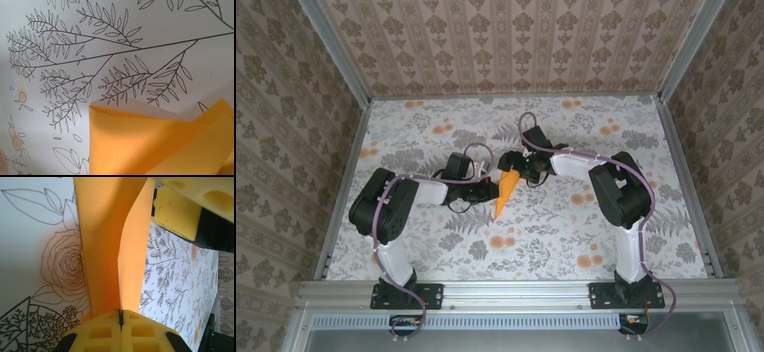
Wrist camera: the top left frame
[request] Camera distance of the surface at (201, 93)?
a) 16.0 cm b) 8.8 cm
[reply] b
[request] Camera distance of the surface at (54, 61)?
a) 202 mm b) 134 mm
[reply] b
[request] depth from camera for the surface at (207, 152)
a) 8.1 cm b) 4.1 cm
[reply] a
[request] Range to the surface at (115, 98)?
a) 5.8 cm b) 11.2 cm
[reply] b
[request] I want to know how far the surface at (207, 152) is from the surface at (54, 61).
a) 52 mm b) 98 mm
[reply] b
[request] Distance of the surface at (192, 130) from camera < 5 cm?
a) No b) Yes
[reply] a
